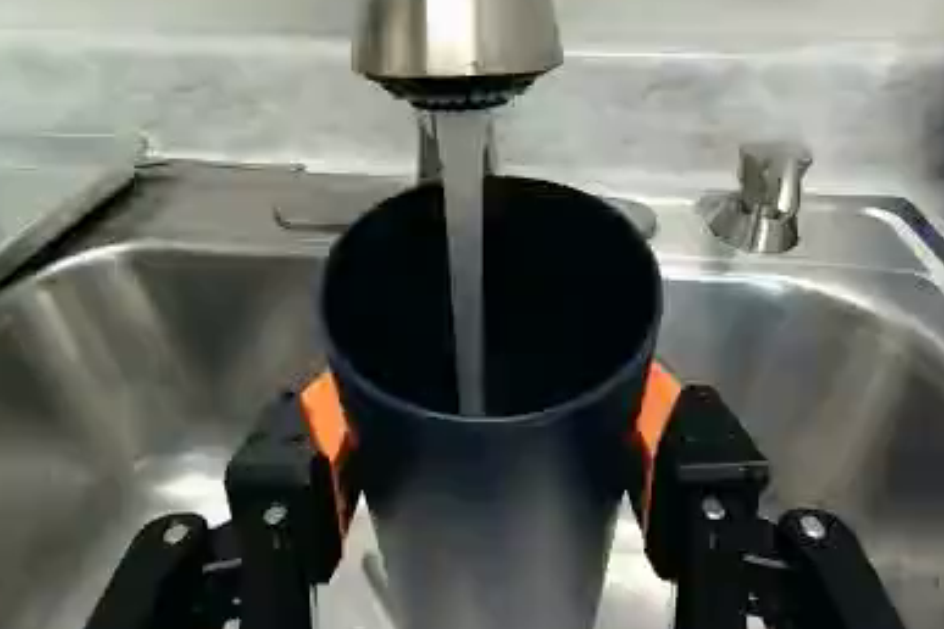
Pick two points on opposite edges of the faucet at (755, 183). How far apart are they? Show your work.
Actual span ≈ 6.9 cm
Edges: (743, 250), (763, 142)
Apparent span = √((763 - 743)² + (250 - 142)²) = 110 px
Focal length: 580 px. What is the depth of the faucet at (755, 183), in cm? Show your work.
Distance = focal length × actual span / apparent span = 580 × 6.9 / 110 = 36.4 cm
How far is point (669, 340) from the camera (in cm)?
37.7
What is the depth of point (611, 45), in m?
0.429
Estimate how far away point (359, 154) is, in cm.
47.4
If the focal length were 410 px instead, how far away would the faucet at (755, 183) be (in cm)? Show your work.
Distance = focal length × actual span / apparent span = 410 × 6.9 / 110 = 25.7 cm
